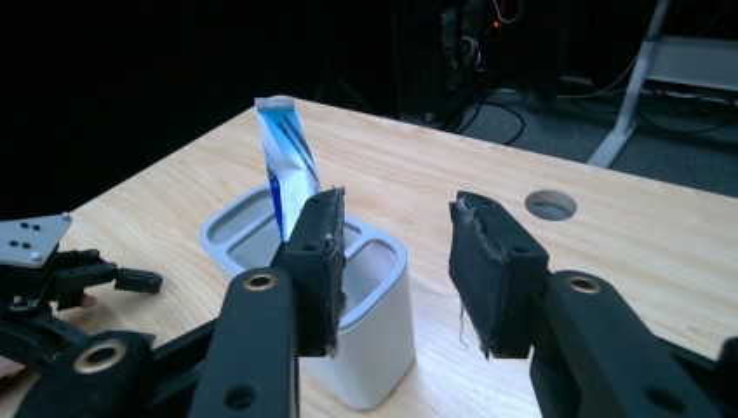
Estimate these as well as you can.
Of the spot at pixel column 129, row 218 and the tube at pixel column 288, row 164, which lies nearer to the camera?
The tube at pixel column 288, row 164
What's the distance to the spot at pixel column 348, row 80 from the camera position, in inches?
62.1 in
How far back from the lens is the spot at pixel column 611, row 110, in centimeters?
166.1 cm
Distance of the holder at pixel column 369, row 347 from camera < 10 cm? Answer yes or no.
No
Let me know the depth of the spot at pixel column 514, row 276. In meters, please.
0.074 m
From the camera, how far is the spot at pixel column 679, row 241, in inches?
13.2 in
